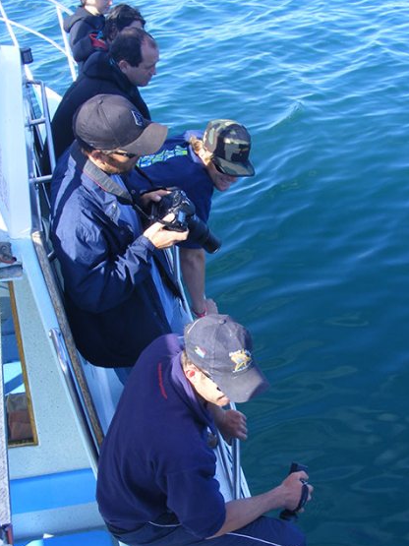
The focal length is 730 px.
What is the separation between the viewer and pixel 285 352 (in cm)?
551

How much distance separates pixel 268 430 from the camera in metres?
4.95

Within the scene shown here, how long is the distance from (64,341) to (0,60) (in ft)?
9.28

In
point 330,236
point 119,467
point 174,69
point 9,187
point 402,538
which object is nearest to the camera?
point 119,467

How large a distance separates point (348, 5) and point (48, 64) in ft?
15.9

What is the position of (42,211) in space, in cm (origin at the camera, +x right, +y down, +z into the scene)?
(-82, -32, 371)

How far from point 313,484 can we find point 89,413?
2136 mm

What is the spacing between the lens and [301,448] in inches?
190

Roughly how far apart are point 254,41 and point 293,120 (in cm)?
281

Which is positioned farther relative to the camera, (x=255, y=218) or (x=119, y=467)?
(x=255, y=218)

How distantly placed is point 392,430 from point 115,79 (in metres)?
2.87

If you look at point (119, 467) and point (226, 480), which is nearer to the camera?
point (119, 467)

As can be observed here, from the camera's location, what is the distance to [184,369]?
97.6 inches

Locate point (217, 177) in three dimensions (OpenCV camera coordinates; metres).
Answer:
(0.07, -0.47, 3.60)

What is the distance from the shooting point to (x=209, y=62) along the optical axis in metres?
10.4

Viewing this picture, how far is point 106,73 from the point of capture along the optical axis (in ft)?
13.2

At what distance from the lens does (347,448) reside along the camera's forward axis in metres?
4.79

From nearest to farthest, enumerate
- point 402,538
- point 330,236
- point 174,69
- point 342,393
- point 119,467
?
point 119,467 < point 402,538 < point 342,393 < point 330,236 < point 174,69

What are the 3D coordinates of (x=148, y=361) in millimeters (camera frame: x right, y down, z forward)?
(-197, 314, 2580)

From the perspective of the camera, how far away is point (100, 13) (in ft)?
19.2

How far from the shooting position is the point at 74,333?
3181mm

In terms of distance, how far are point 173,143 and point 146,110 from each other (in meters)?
0.74

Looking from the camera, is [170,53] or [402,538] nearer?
[402,538]
